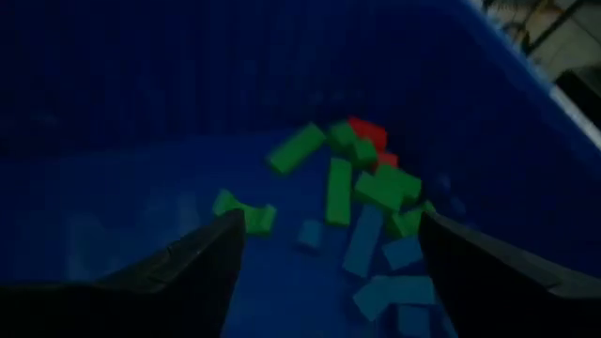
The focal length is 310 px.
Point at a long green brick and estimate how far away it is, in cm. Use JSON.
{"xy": [305, 142], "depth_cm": 40.0}
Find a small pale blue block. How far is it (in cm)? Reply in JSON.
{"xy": [411, 319], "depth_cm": 30.6}
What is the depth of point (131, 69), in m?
0.276
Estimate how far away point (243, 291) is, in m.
0.298
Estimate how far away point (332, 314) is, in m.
0.305
